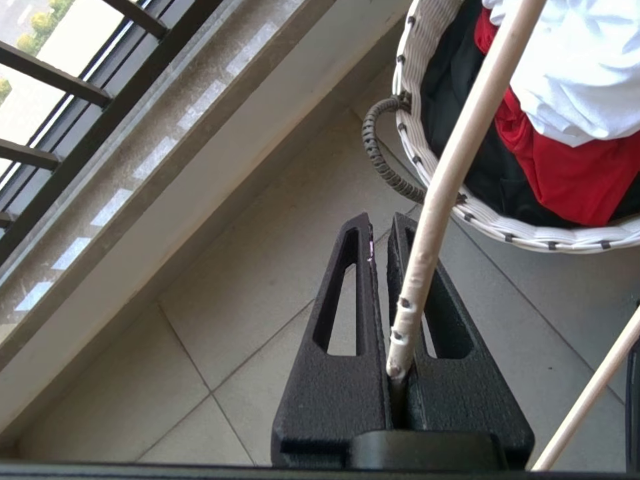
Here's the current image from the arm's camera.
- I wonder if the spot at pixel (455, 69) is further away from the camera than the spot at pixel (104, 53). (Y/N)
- N
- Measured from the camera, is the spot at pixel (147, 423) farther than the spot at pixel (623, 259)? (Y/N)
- Y
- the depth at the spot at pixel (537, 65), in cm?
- 34.3 centimetres
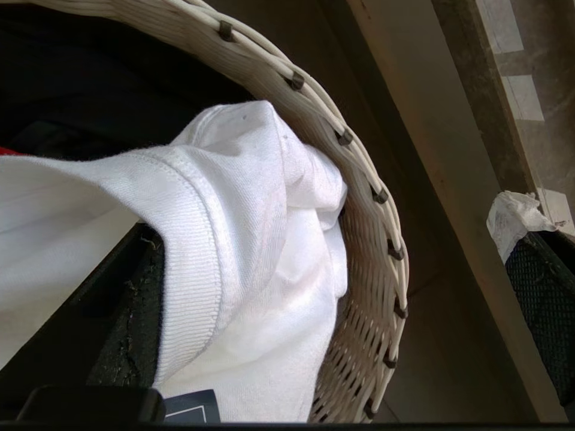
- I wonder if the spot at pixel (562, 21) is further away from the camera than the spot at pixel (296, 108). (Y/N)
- Y
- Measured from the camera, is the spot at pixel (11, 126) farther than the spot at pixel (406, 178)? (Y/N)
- N
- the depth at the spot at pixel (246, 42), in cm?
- 17.3 centimetres
